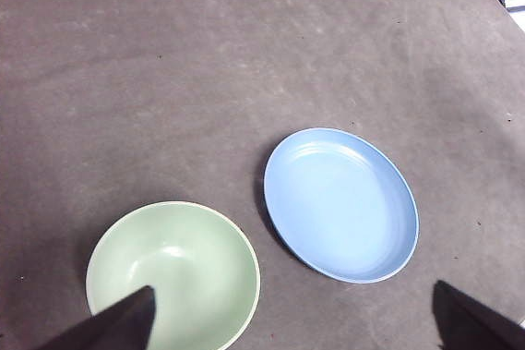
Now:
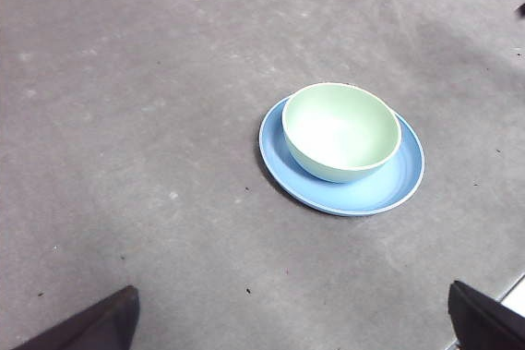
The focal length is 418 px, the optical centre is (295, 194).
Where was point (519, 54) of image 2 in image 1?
[509, 121]
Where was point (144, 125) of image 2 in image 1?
[137, 134]
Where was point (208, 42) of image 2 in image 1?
[217, 43]
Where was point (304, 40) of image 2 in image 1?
[315, 61]
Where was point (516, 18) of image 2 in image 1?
[511, 80]
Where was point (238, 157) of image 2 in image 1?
[236, 191]
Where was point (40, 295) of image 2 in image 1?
[0, 336]
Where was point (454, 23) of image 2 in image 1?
[458, 73]
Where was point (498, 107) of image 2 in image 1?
[485, 176]
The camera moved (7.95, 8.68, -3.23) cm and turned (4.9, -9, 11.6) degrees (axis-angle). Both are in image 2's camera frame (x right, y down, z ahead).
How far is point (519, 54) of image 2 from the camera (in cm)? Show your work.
Same point in image 1: (509, 121)
Lens distortion: small
Corrected for the turn = (509, 121) rotated by (-4.9, 9, -11.6) degrees = (577, 100)
Disparity in x = 577 − 519 = 58 px
Pixels from centre = 577 − 295 = 282 px
Depth = (focal length × move right − pixels from centre × move ahead) / disparity = (418 × 7.95 − 282 × (-3.23)) / 58 = (3323.1 − (-910.86)) / 58 = 4233.96 / 58 = 73.0 cm
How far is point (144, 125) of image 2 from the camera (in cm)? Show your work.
Same point in image 1: (137, 134)
Lens distortion: small
Corrected for the turn = (137, 134) rotated by (-4.9, 9, -11.6) degrees = (204, 197)
Disparity in y = 197 − 125 = 72 px
Pixels from centre = 197 − 194 = 3 px
Depth = (focal length × move down − pixels from centre × move ahead) / disparity = (418 × 8.68 − 3 × (-3.23)) / 72 = (3628.24 − (-9.69)) / 72 = 3637.93 / 72 = 50.5 cm
